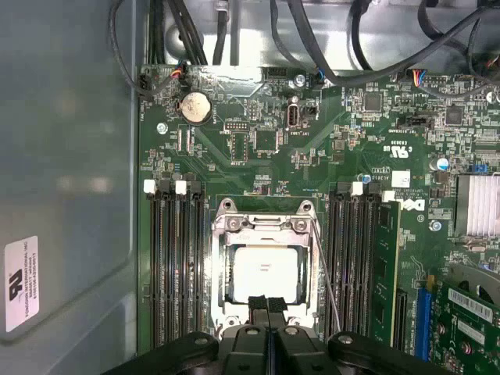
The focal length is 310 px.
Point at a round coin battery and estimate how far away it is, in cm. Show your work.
Pixel: (194, 106)
Endpoints: (187, 94), (204, 121)
Apparent size = √((204 − 187)² + (121 − 94)²) = 32 px
Actual size ≈ 2.2 cm
Depth = focal length × actual size ÷ apparent size = 310 × 2.2 ÷ 32 = 21.3 cm
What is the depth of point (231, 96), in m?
0.218
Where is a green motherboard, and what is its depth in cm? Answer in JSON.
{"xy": [312, 156], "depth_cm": 22.1}
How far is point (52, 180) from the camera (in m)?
0.127
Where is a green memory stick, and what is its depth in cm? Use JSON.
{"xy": [384, 273], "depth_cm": 20.4}
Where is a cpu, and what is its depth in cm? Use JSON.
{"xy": [265, 272], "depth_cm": 21.6}
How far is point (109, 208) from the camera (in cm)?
18.3
